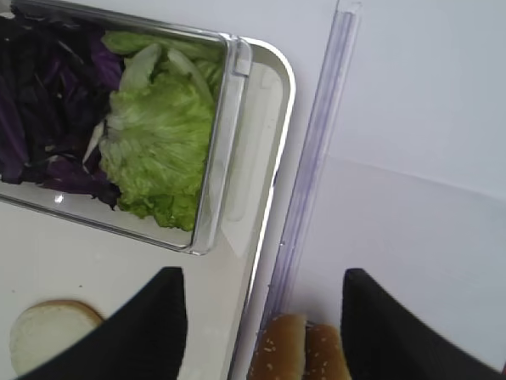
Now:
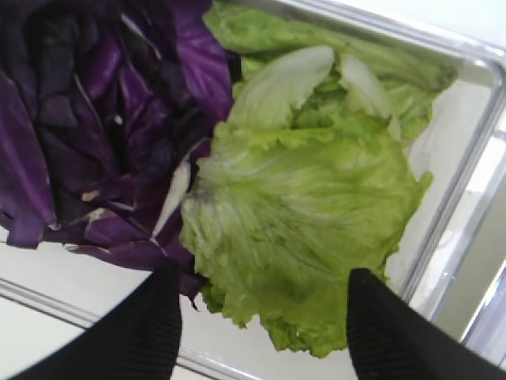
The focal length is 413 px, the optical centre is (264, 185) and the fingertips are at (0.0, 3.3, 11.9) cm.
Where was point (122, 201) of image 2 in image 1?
[68, 152]
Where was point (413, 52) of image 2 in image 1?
[202, 43]
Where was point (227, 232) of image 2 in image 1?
[125, 156]
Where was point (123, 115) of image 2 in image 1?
[62, 94]
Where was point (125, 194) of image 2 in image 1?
[69, 148]
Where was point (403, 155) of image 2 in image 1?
[207, 95]
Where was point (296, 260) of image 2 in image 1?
[162, 165]
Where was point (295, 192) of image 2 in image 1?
[158, 127]
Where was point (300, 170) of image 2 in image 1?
[161, 115]
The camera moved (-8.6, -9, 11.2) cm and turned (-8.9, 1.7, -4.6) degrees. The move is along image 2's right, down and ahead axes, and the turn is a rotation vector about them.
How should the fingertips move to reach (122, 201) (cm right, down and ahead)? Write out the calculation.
Match in image 1: (68, 152)
Lens distortion: small
Without the rotation = (68, 152) rotated by (8.9, -1.7, 4.6) degrees = (53, 68)
Parallax in y = 68 - 201 = -133 px
Pixels from centre = 68 - 185 = -117 px
Depth = (focal length × move down - pixels from centre × move ahead) / parallax = (413 × (-9) - (-117) × 11.2) / (-133) = (-3717 - (-1310.4)) / (-133) = -2406.6 / (-133) = 18.1 cm
Right of the camera = (x - centre x) × depth / focal length = (122 - 264) × 18.1 / 413 = -6.2 cm
Down from the camera = (y - centre y) × depth / focal length = (201 - 185) × 18.1 / 413 = 0.7 cm
Offset = (right, down, depth) - fingertips = (-6.2, 0.7, 18.1) - (0.0, 3.3, 11.9) = (-6.2, -2.6, 6.2) cm
Between the fingers? no
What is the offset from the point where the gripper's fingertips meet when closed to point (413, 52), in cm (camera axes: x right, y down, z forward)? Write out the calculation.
Match in image 1: (202, 43)
Lens distortion: small
Without the rotation = (202, 43) rotated by (8.9, -1.7, 4.6) degrees = (200, -40)
Parallax in x = 200 - 413 = -213 px
Pixels from centre = 200 - 264 = -64 px
Depth = (focal length × move right - pixels from centre × move ahead) / parallax = (413 × (-8.6) - (-64) × 11.2) / (-213) = (-3551.8 - (-716.8)) / (-213) = -2835 / (-213) = 13.3 cm
Right of the camera = (x - centre x) × depth / focal length = (413 - 264) × 13.3 / 413 = 4.8 cm
Down from the camera = (y - centre y) × depth / focal length = (52 - 185) × 13.3 / 413 = -4.3 cm
Offset = (right, down, depth) - fingertips = (4.8, -4.3, 13.3) - (0.0, 3.3, 11.9) = (4.8, -7.6, 1.4) cm
Between the fingers? no
